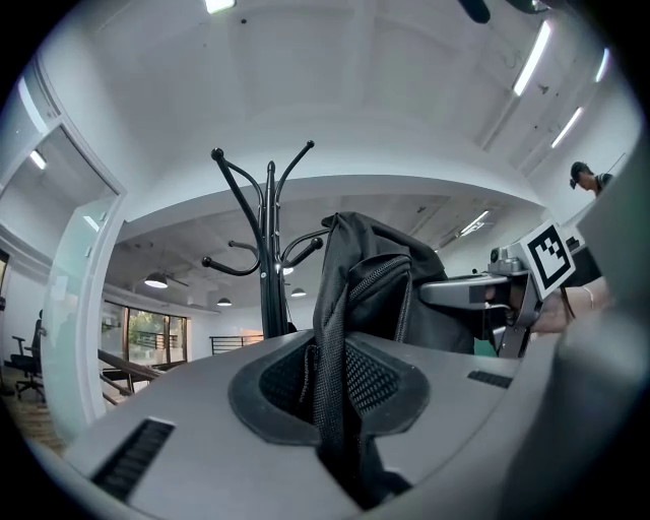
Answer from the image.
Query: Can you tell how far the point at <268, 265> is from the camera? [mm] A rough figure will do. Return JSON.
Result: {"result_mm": 299}
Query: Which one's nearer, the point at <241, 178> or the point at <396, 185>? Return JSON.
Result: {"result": "point at <241, 178>"}
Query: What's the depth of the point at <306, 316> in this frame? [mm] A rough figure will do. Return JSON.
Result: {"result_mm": 5589}
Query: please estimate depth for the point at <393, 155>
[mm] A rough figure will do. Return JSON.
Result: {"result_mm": 1145}
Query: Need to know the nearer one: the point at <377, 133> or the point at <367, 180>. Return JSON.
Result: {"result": "point at <367, 180>"}
